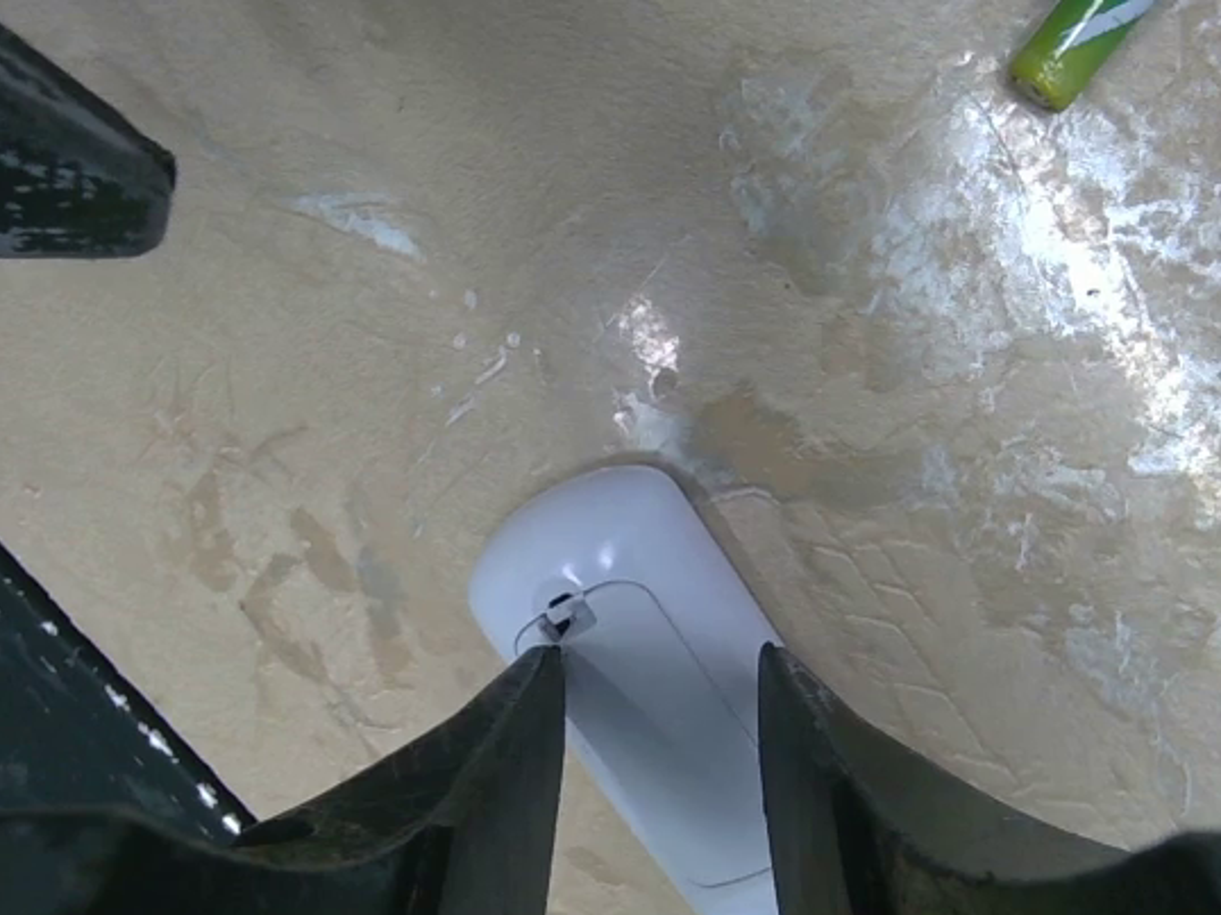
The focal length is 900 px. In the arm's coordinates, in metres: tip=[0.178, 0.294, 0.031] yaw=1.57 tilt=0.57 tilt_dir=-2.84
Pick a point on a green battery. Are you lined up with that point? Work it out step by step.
Green battery: pixel (1065, 62)
Spot straight below the gripper: (658, 666)
Gap right in the image ≈ 0.054 m
Gap up in the image ≈ 0.090 m
Image right, in the arm's axes = (cos(yaw), sin(yaw)) = (cos(1.57), sin(1.57)) = (0.001, 1.000)
Image up, in the arm's axes = (-sin(yaw), cos(yaw)) = (-1.000, 0.001)
Move = gap right · image right + gap up · image up = 0.054 · (0.001, 1.000) + 0.090 · (-1.000, 0.001) = (-0.090, 0.054) m
Goal = tip + move = (0.178, 0.294) + (-0.090, 0.054) = (0.088, 0.348) m
Distance to move = √((-0.090)² + 0.054²) = 0.105 m
Lined up (within 0.02 m)? 0.105 ≥ 0.02, so no
